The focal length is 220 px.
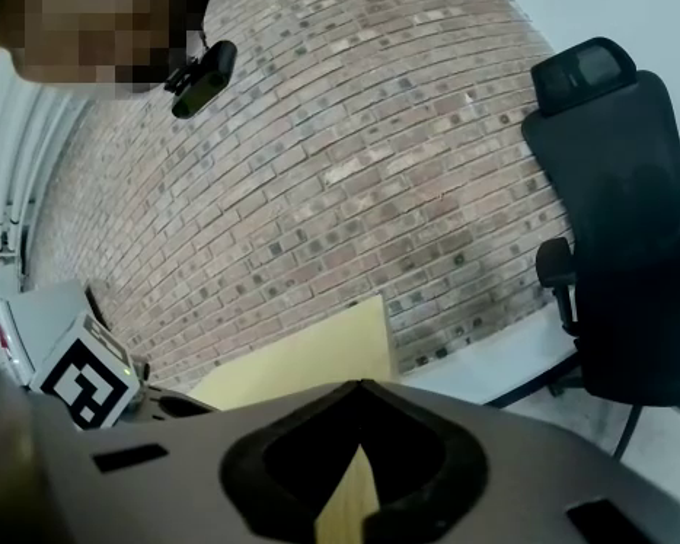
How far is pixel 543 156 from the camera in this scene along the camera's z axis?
468 mm

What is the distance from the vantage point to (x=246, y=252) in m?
0.75

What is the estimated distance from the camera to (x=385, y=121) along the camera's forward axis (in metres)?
0.59

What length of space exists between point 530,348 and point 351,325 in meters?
0.74

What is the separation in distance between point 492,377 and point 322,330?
69.4 cm

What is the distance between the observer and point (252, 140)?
2.179 feet

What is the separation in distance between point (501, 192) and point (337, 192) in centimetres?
53.2

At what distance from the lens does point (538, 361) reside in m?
0.62

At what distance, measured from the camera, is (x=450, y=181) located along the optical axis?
0.60 metres

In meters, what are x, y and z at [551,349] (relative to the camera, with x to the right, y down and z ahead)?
(0.815, 0.306, 0.607)

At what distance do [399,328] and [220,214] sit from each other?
0.75 metres

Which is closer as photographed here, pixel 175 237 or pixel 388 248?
pixel 388 248

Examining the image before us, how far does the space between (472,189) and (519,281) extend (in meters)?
0.36

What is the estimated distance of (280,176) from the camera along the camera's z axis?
67.9 cm

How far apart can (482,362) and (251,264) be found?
3.015 feet

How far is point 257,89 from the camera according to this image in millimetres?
621

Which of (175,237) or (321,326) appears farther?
(175,237)

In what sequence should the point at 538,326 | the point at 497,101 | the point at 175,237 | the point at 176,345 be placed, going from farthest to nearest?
the point at 176,345, the point at 175,237, the point at 538,326, the point at 497,101

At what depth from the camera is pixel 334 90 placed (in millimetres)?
590

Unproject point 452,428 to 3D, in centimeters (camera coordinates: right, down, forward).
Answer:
(3.6, 5.2, 5.7)

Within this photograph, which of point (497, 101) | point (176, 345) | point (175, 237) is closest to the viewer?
point (497, 101)

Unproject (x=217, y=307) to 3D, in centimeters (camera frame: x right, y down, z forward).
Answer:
(-49.3, 14.1, 82.6)

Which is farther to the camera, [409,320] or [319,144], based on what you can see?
[409,320]
